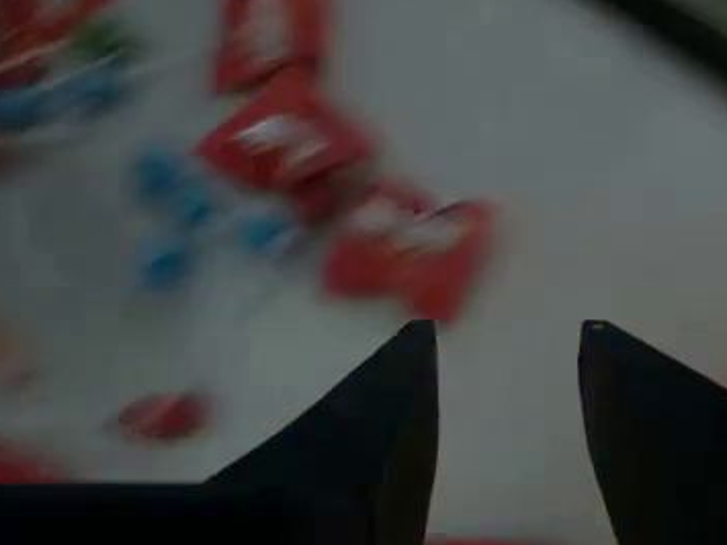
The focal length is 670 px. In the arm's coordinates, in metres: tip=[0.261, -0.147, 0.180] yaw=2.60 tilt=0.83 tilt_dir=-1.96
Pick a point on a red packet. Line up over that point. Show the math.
Red packet: at (275, 15)
Where the gripper would land: (549, 478)
Offset right in the picture: about -0.144 m
Offset up in the picture: about 0.254 m
Picture right, in the arm's axes = (cos(yaw), sin(yaw)) = (cos(2.60), sin(2.60)) = (-0.857, 0.516)
Picture up, in the arm's axes = (-sin(yaw), cos(yaw)) = (-0.516, -0.857)
Move = offset right * picture right + offset up * picture up = -0.144 * (-0.857, 0.516) + 0.254 * (-0.516, -0.857) = (-0.008, -0.292) m
Target = tip + move = (0.261, -0.147) + (-0.008, -0.292) = (0.253, -0.439) m
Length of the move = sqrt((-0.008)^2 + (-0.292)^2) = 0.292 m
Lined up already (within 0.02 m)? 0.292 >= 0.02, so no
